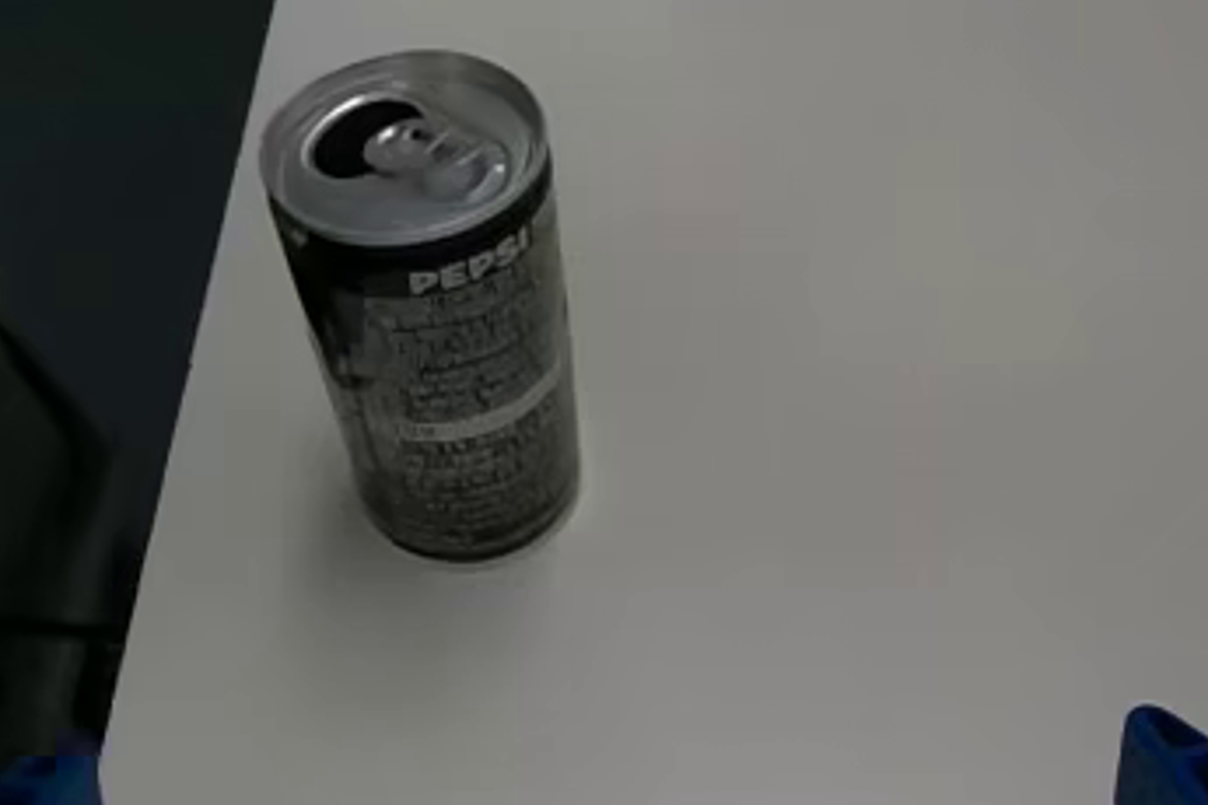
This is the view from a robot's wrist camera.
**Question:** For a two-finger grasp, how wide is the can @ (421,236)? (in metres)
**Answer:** Best guess: 0.047 metres.

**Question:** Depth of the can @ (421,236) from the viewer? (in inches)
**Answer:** The depth is 9.1 inches.

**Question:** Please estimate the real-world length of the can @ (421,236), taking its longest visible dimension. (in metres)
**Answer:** About 0.106 metres, I think.

